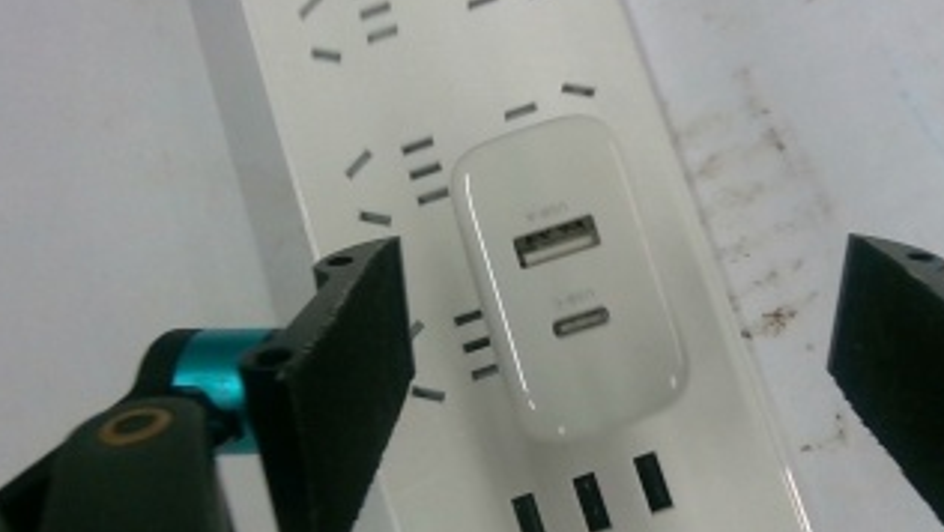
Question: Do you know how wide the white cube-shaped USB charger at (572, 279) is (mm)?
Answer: 38 millimeters

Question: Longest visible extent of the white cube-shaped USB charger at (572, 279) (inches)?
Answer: 2.7 inches

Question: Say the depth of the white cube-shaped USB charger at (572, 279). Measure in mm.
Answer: 144 millimeters

